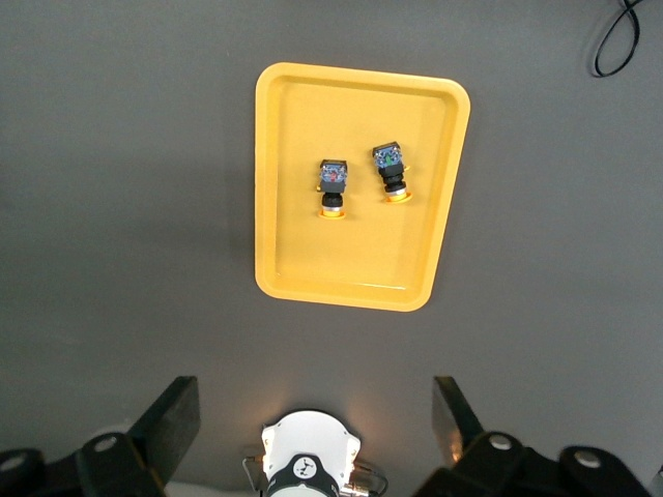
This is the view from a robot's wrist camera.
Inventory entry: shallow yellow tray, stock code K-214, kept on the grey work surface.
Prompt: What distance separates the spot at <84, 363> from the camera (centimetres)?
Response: 73.8 centimetres

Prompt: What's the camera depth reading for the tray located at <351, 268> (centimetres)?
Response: 62.3 centimetres

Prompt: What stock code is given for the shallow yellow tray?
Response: The stock code given for the tray is K-214.

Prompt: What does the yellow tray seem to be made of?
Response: The yellow tray seems to be made of plastic.

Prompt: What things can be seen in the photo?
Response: There is a yellow tray holding two small black and yellow parts, a black cable, a white device with a dark front, and dark gripper jaws on a grey surface.

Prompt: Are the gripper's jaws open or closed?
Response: The gripper's jaws are open.

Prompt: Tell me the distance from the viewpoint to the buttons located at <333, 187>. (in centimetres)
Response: 53.8 centimetres

